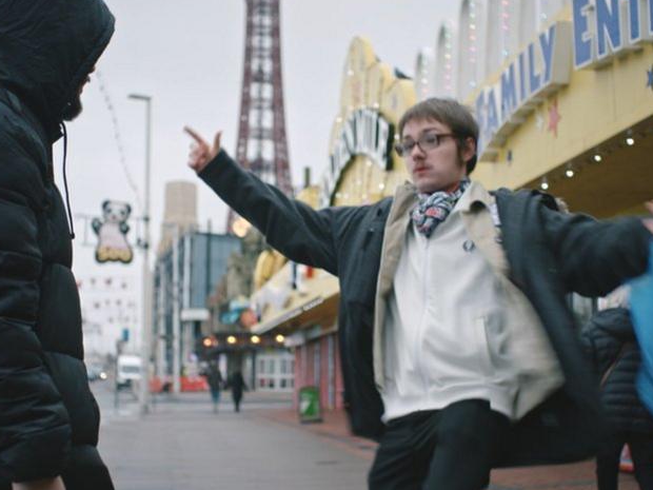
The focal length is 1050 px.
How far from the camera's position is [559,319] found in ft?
9.75

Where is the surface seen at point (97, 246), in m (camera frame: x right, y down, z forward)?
(-6.86, 0.03, 31.35)

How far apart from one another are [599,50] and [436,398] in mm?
6949

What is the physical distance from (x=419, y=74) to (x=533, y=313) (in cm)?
1469

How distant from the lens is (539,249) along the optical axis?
3.07 meters

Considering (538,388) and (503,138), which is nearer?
(538,388)

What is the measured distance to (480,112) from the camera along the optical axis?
12823 mm

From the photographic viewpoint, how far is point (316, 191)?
30.8 m

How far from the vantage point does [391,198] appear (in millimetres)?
3464

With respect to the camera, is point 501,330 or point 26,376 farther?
point 501,330

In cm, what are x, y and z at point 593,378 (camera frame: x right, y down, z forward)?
(76, 38, 298)

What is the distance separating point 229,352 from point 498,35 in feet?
224

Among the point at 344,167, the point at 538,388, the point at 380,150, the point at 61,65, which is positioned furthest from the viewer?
the point at 344,167

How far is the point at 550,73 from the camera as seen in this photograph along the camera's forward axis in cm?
1040

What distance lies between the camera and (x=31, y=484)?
217cm

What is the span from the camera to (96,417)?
2496 millimetres

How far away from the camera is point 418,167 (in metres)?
3.40

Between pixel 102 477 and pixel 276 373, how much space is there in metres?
75.2

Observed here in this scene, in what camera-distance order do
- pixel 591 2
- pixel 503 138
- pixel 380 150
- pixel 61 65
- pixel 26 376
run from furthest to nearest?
pixel 380 150, pixel 503 138, pixel 591 2, pixel 61 65, pixel 26 376

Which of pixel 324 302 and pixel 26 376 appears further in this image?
pixel 324 302

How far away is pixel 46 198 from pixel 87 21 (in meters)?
0.45

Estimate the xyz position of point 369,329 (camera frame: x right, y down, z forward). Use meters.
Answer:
(0.13, 0.26, 3.26)

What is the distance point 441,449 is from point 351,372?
0.50m
